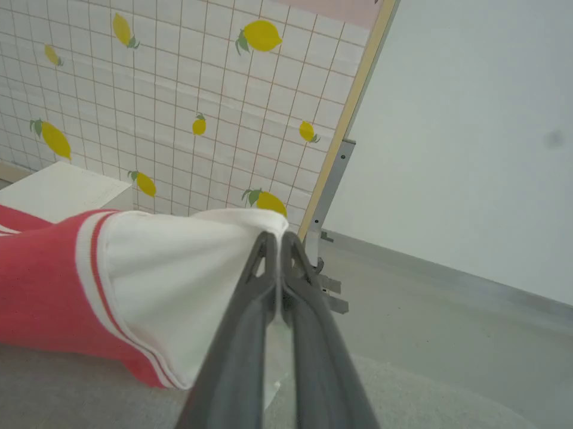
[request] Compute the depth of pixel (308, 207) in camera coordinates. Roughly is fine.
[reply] 71 centimetres.
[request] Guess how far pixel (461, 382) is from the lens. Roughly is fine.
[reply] 72 centimetres.
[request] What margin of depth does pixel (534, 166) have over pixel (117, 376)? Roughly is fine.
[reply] 55 centimetres.
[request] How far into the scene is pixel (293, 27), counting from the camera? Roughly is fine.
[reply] 52 centimetres.
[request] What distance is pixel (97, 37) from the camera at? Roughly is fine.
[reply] 57 centimetres.
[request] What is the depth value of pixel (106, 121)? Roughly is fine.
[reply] 67 centimetres.
